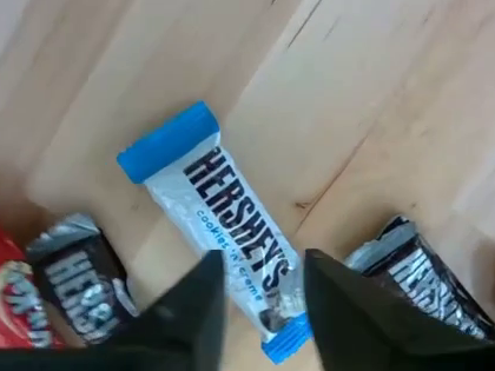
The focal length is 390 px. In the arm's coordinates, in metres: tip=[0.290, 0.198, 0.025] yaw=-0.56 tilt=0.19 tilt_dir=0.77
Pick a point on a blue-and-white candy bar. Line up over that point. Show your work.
Blue-and-white candy bar: pixel (215, 219)
Spot straight below the gripper: (266, 254)
Gap right in the image ~ -0.016 m
Gap up in the image ~ 0.011 m
Image right, in the arm's axes = (cos(yaw), sin(yaw)) = (cos(-0.56), sin(-0.56)) = (0.847, -0.531)
Image up, in the arm's axes = (-sin(yaw), cos(yaw)) = (0.531, 0.847)
Move = gap right * image right + gap up * image up = -0.016 * (0.847, -0.531) + 0.011 * (0.531, 0.847) = (-0.008, 0.018) m
Target = tip + move = (0.290, 0.198) + (-0.008, 0.018) = (0.282, 0.216) m
Length of the move = sqrt((-0.008)**2 + 0.018**2) = 0.01970 m
Lined up to begin with (within 0.02 m)? 0.01970 < 0.02, so yes
